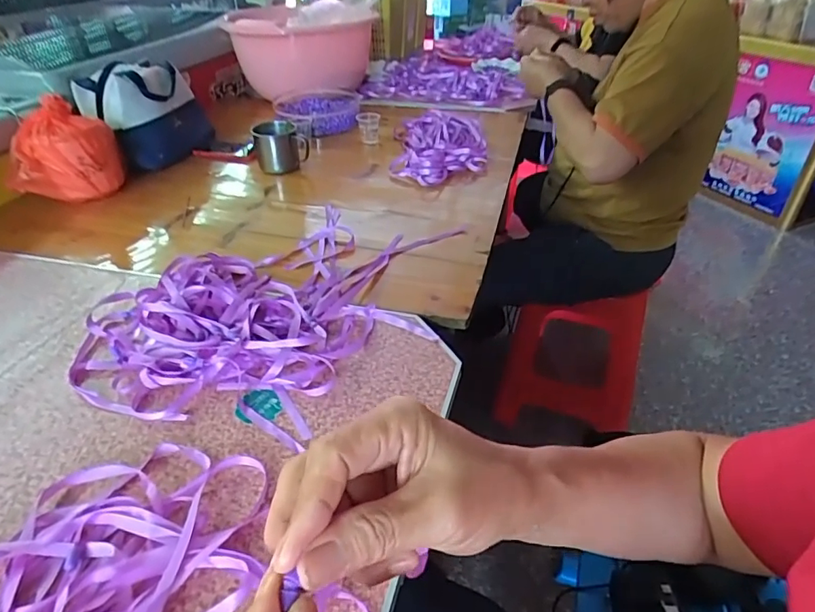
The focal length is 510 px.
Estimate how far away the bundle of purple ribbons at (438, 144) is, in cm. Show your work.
Edges: (390, 164), (486, 163)
Physical size ≈ 19.6 cm
Apparent size = √((486 − 390)² + (164 − 163)²) = 96 px
Distance from the camera = focal length × physical size ÷ apparent size = 510 × 19.6 ÷ 96 = 104.1 cm
